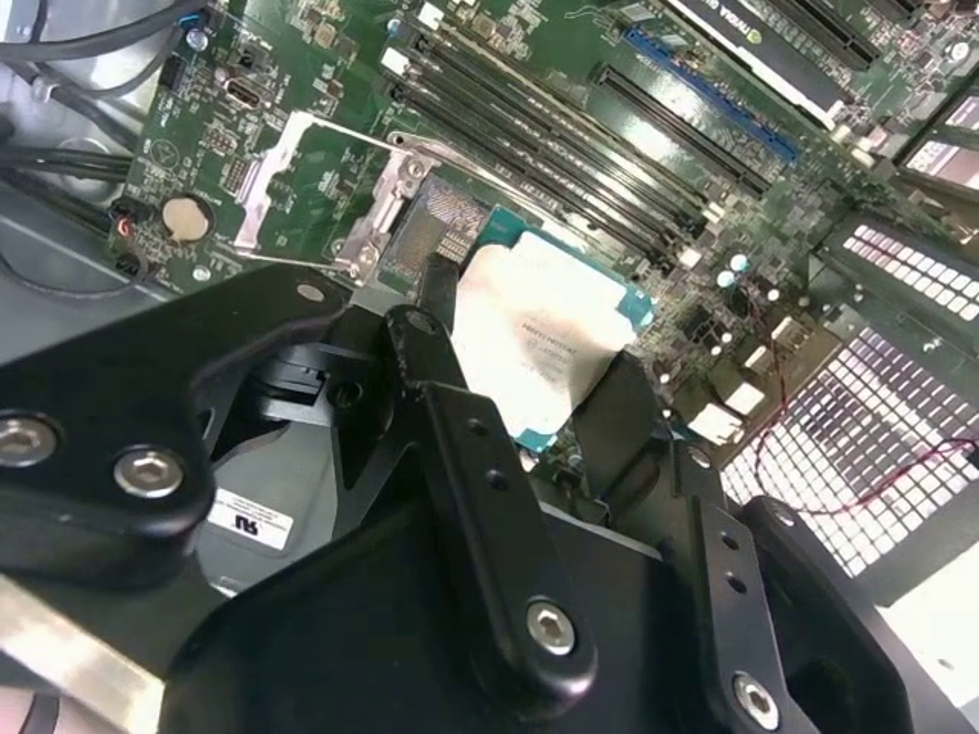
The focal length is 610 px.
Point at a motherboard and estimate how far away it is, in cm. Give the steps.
Pixel: (692, 141)
Endpoints: (127, 196), (904, 196)
Apparent span = 904 − 127 = 777 px
Real span ≈ 31.4 cm
Depth = focal length × real span ÷ apparent span = 610 × 31.4 ÷ 777 = 24.7 cm
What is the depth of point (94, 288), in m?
0.272
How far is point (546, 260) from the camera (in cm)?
13.6
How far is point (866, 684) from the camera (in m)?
0.085
